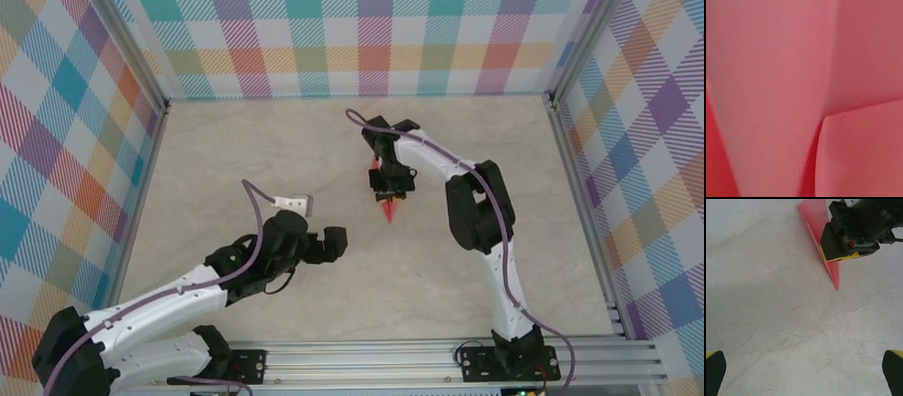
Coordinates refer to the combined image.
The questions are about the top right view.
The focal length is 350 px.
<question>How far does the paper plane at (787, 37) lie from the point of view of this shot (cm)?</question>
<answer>7</answer>
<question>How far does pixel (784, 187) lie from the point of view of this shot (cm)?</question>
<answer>8</answer>
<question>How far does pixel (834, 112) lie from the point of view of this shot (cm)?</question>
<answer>8</answer>
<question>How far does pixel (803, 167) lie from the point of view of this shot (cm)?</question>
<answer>8</answer>
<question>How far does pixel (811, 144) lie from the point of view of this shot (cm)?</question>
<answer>8</answer>
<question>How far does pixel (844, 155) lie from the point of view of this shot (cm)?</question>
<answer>9</answer>
